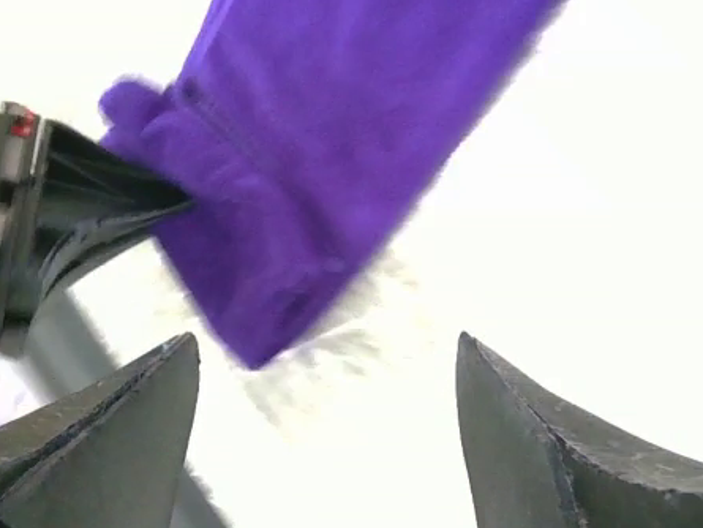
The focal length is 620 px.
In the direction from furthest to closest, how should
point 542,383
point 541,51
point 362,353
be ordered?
point 362,353 → point 542,383 → point 541,51

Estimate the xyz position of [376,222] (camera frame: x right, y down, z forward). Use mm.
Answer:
(11, -19, 283)

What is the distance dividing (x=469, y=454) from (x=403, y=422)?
17.7 cm

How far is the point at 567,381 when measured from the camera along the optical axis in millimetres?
248

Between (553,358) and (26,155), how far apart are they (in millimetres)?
232

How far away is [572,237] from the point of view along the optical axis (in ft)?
0.77

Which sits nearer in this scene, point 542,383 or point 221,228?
point 542,383

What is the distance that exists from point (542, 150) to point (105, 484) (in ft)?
0.64

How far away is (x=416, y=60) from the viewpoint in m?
0.25

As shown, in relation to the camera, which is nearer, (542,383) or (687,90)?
(687,90)

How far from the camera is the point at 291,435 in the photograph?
354mm

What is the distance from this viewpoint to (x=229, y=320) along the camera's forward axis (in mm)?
323

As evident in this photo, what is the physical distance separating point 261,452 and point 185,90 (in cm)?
21.5

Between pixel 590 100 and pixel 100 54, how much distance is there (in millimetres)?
297

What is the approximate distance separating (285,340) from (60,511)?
0.23m

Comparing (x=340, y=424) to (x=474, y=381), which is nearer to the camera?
(x=474, y=381)

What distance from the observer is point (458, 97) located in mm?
245

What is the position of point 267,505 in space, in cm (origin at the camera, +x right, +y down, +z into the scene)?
(-5.2, 15.0, 38.2)

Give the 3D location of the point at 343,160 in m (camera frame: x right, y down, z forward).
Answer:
(-0.004, -0.047, 0.286)

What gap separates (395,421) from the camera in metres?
0.31

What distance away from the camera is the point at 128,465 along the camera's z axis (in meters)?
0.10

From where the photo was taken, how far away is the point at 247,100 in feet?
1.03

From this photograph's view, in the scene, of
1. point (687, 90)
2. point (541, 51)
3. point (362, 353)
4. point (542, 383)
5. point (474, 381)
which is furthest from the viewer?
point (362, 353)
